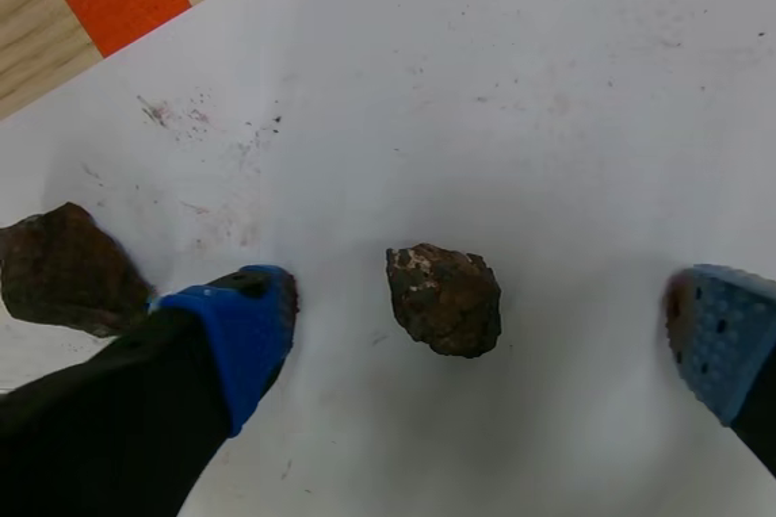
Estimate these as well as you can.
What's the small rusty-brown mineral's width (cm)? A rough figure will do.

about 2 cm

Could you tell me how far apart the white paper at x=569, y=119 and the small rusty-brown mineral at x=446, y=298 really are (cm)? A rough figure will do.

about 4 cm

